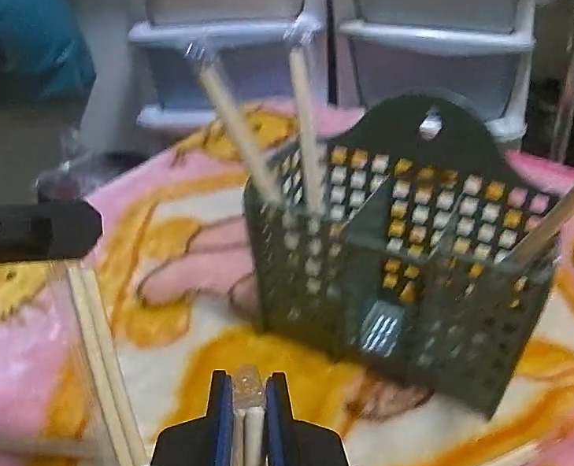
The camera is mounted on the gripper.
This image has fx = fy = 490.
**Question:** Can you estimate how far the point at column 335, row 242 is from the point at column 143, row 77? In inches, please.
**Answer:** roughly 28.6 inches

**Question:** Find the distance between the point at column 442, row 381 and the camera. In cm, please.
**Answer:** roughly 27.4 centimetres

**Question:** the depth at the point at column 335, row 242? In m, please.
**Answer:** roughly 0.262 metres

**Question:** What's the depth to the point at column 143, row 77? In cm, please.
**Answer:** roughly 85.4 centimetres

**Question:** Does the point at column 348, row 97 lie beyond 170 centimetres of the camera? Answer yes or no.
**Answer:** no

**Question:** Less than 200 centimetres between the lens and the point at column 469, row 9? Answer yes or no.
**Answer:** yes

